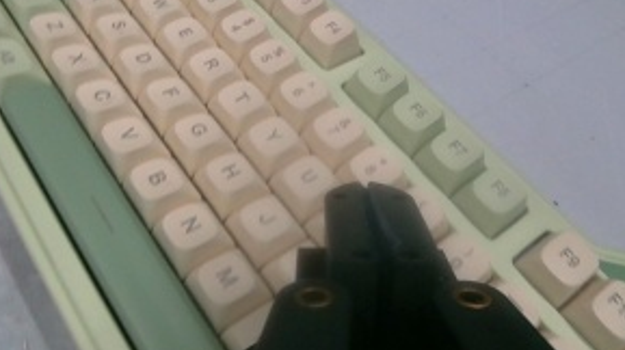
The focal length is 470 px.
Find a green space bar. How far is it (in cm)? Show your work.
Position in the image: (150, 301)
Edge pixels: (76, 245), (132, 209)
Size in pixels = √((132 - 76)² + (245 - 209)²) = 67 px
Physical size ≈ 1.7 cm
Depth = focal length · physical size / size in pixels = 470 · 1.7 / 67 = 11.9 cm
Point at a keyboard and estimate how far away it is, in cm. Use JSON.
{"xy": [178, 96], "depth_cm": 15.4}
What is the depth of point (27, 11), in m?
0.166
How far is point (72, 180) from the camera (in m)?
0.134
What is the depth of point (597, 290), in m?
0.133
